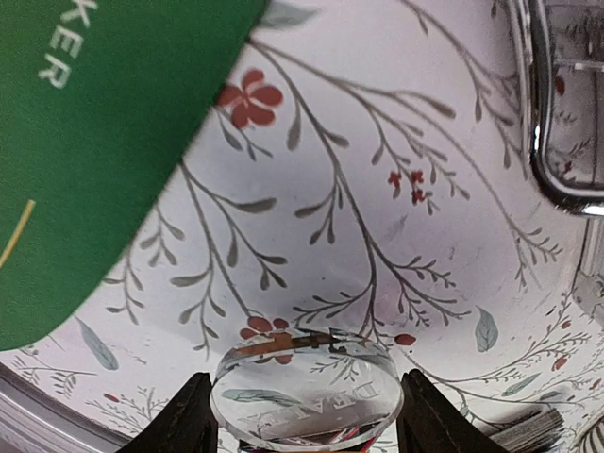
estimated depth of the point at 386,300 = 9.8 cm.
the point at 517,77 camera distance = 7.1 cm.
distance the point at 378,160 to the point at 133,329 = 10.0 cm.
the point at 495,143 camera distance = 7.8 cm.
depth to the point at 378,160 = 8.0 cm.
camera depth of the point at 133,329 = 10.2 cm.
